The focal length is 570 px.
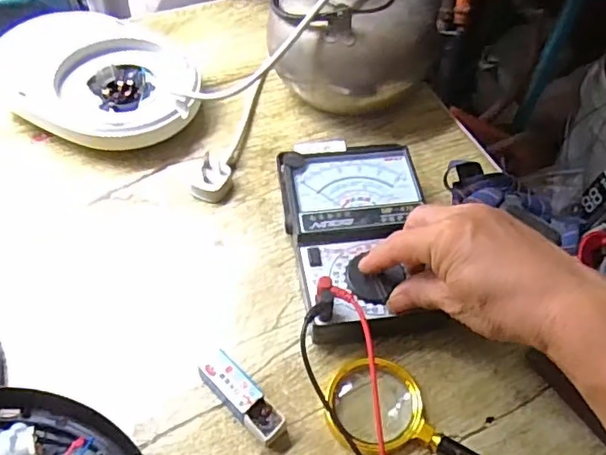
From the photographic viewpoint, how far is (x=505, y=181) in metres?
0.45

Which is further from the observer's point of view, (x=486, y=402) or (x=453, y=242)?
(x=486, y=402)

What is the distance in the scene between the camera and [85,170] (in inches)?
21.47

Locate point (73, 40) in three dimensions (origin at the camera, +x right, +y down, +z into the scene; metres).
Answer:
(-0.230, -0.188, 0.602)

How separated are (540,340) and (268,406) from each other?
189 mm

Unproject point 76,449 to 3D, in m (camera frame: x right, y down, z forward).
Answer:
(-0.141, 0.139, 0.365)

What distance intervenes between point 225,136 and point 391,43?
182mm

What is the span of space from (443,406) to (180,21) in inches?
20.72

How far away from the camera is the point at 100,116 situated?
54.9 cm

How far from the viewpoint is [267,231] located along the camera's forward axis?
1.654 feet

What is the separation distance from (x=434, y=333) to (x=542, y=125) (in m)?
0.71

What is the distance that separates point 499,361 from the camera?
1.420 feet

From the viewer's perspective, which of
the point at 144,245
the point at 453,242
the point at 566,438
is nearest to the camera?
the point at 453,242

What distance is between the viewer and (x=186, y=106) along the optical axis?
0.55 m

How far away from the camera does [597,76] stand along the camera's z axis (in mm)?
834

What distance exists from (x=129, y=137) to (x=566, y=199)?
2.116 ft

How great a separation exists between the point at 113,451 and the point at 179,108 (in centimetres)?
31.3

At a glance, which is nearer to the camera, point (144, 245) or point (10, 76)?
point (144, 245)

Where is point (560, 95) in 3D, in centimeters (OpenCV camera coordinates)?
(46.1, -23.4, 100.2)

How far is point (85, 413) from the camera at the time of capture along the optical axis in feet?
1.25

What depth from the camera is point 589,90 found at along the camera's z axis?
33.55 inches

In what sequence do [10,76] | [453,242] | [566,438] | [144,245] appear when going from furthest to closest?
[10,76]
[144,245]
[566,438]
[453,242]
